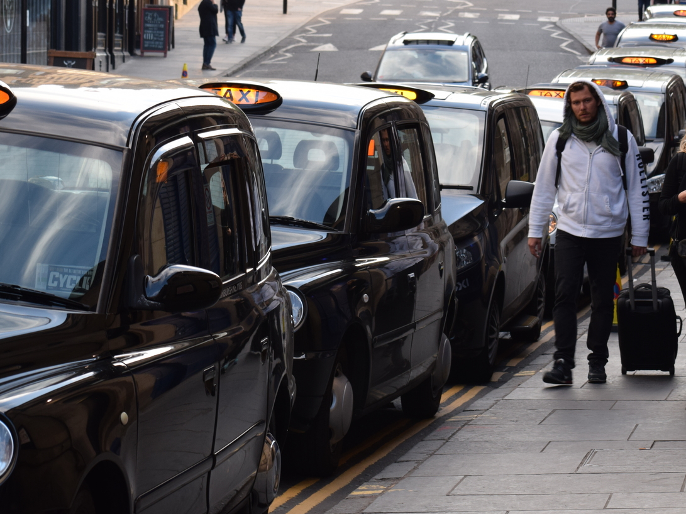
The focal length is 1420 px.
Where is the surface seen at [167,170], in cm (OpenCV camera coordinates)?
(-62, -31, 503)

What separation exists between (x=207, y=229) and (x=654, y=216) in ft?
41.0

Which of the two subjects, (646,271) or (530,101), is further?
(646,271)

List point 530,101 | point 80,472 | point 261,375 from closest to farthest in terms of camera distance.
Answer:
1. point 80,472
2. point 261,375
3. point 530,101

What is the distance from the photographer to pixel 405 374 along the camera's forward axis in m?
8.32

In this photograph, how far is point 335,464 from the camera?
756 cm

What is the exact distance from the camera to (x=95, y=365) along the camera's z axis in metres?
4.28

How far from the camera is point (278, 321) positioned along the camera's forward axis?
19.4 ft

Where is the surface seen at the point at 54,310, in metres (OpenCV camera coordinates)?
(-0.89, 0.17, 4.38)

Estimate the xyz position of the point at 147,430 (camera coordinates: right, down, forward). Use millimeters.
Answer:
(-613, 545, 4466)

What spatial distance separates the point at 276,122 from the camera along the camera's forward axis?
8.15 m

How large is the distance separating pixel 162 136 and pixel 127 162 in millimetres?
308

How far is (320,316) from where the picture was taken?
7.05 meters

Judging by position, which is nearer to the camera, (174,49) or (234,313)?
(234,313)

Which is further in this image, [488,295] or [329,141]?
[488,295]

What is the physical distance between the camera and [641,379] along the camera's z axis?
10.2m

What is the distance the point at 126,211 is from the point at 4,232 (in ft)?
1.30

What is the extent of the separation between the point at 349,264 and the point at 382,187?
0.83 m

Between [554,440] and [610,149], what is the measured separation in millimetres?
2263

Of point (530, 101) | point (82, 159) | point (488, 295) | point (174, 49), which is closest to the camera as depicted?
point (82, 159)

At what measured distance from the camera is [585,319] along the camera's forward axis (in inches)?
543

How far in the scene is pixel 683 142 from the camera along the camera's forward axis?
984 centimetres

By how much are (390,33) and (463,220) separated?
3502 centimetres
